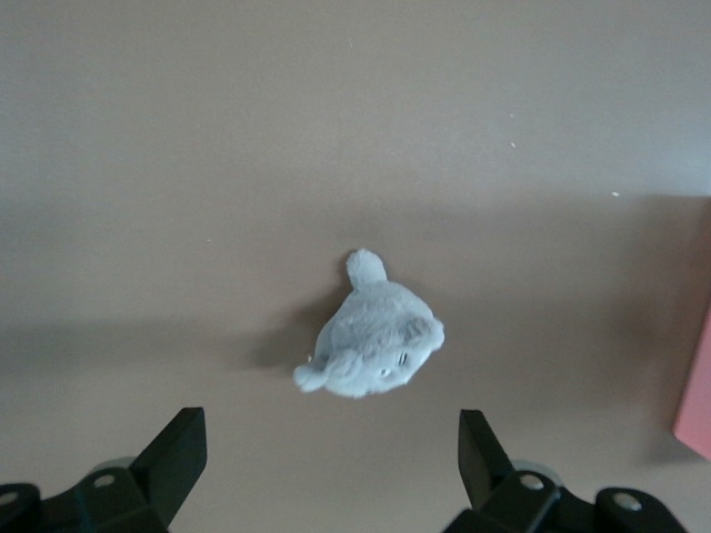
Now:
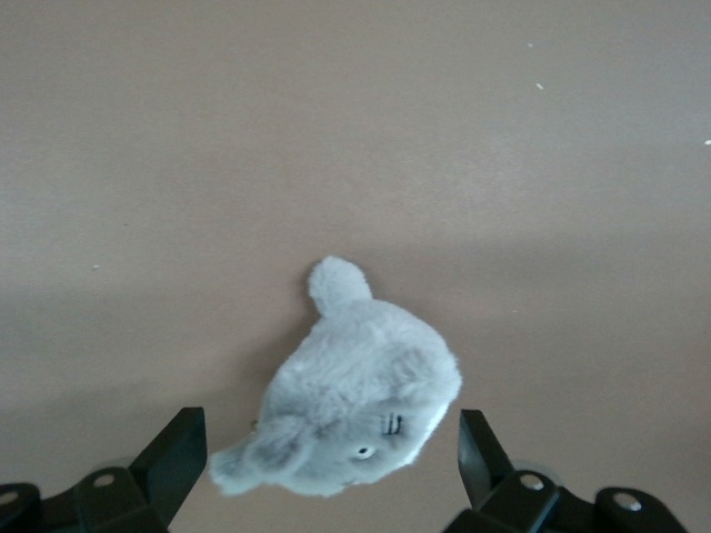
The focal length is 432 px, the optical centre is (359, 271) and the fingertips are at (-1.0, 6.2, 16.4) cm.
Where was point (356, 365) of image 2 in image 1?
[386, 323]
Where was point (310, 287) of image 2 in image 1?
[348, 268]
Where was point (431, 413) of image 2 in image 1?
[424, 354]
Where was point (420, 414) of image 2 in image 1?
[418, 354]
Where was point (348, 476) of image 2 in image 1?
[372, 386]
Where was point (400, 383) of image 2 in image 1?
[411, 336]
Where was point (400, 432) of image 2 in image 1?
[405, 363]
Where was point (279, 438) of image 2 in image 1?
[345, 360]
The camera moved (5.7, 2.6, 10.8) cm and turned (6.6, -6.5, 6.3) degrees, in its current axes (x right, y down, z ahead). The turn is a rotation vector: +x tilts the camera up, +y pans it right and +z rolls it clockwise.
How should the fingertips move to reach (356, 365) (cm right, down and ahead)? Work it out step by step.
Match in image 1: (386, 323)
Lens distortion: small
Corrected for the turn = (386, 323) rotated by (-6.6, 6.5, -6.3) degrees = (445, 369)
Parallax in x = 445 − 356 = 89 px
Pixels from centre = 445 − 359 = 86 px
Depth = (focal length × move right − pixels from centre × move ahead) ÷ parallax = (432 × 5.7 − 86 × 10.8) ÷ 89 = (2462.4 − 928.8) ÷ 89 = 1533.6 ÷ 89 = 17.2 cm
Right of the camera = (x − centre x) × depth ÷ focal length = (356 − 359) × 17.2 ÷ 432 = -0.1 cm
Down from the camera = (y − centre y) × depth ÷ focal length = (365 − 271) × 17.2 ÷ 432 = 3.7 cm
Offset = (right, down, depth) − fingertips = (-0.1, 3.7, 17.2) − (-1.0, 6.2, 16.4) = (0.9, -2.5, 0.8) cm
Between the fingers? no
